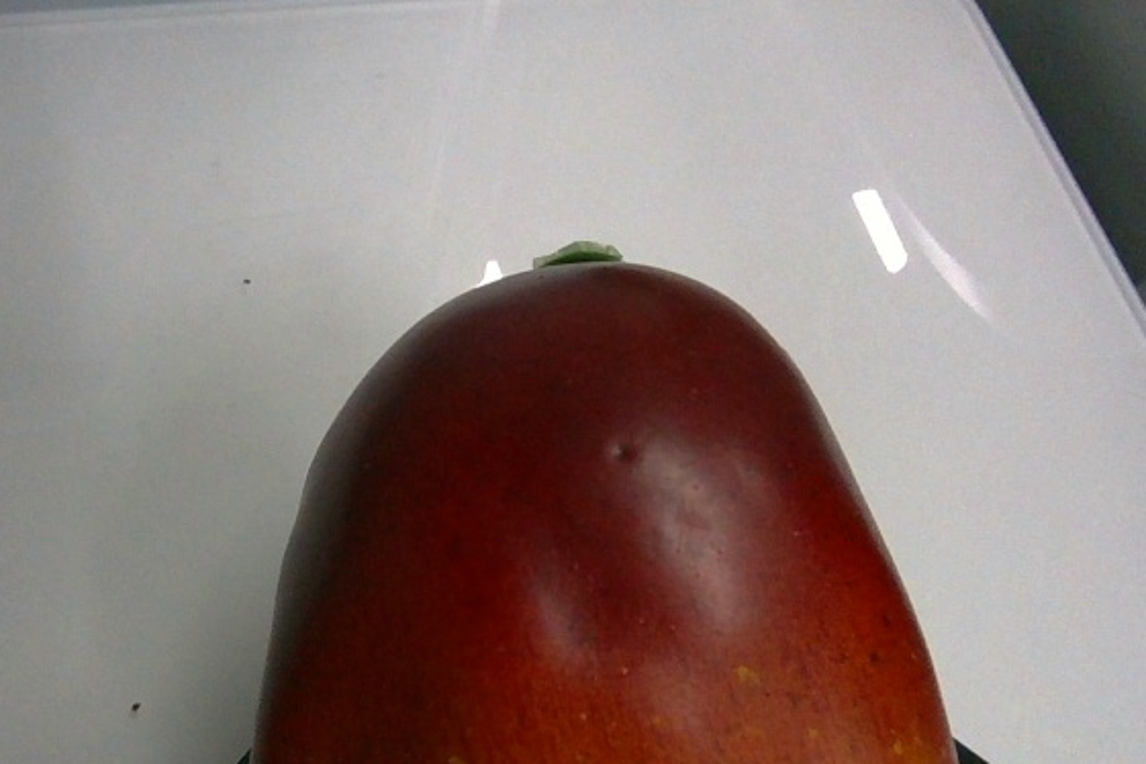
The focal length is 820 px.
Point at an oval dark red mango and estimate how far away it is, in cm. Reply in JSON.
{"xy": [603, 701], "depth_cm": 6.0}
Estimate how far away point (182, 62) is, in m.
0.154
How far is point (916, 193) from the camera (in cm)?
17.3
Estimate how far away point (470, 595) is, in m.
0.062
